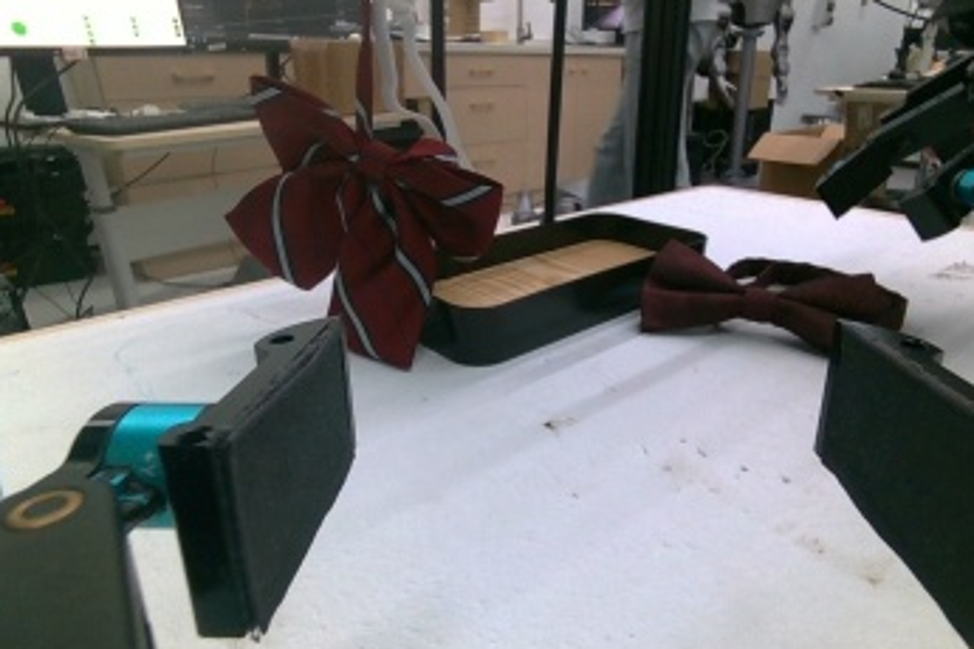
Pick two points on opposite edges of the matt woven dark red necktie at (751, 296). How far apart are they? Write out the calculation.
Physical size ≈ 13.5 cm
Edges: (645, 286), (904, 311)
Size in pixels = sqrt((904 - 645)^2 + (311 - 286)^2) = 260 px
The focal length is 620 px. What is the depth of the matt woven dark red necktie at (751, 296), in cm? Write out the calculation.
Depth = focal length * physical size / size in pixels = 620 * 13.5 / 260 = 32.2 cm
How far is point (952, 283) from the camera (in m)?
0.405
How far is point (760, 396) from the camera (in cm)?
26.9
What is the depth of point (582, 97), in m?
3.333
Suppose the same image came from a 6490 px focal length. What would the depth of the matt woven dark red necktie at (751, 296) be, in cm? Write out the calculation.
Depth = focal length * physical size / size in pixels = 6490 * 13.5 / 260 = 337.0 cm
